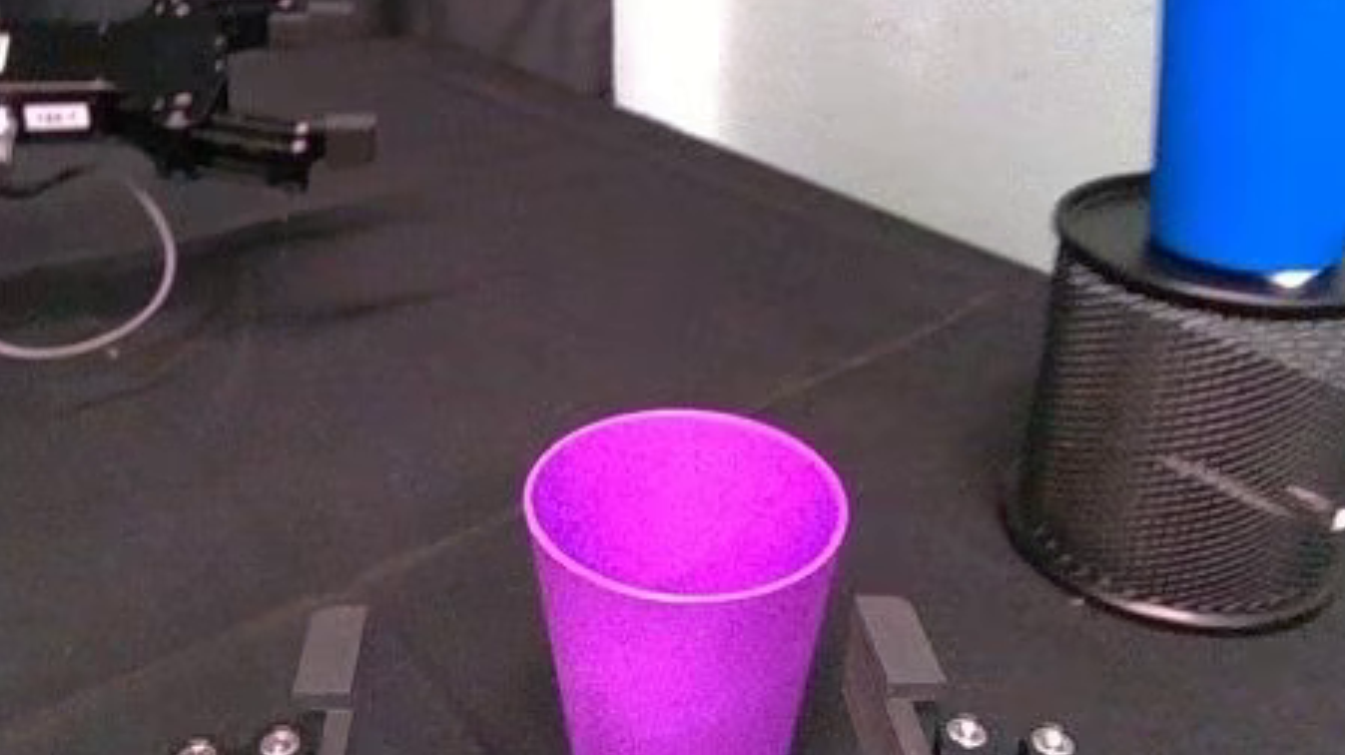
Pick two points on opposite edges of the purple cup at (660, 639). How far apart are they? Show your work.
Actual size ~ 5.1 cm
Endpoints: (549, 639), (816, 639)
Size in pixels = 816 - 549 = 267 px
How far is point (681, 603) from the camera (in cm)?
20.2
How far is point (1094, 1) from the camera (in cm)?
75.1
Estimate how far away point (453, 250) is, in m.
0.553
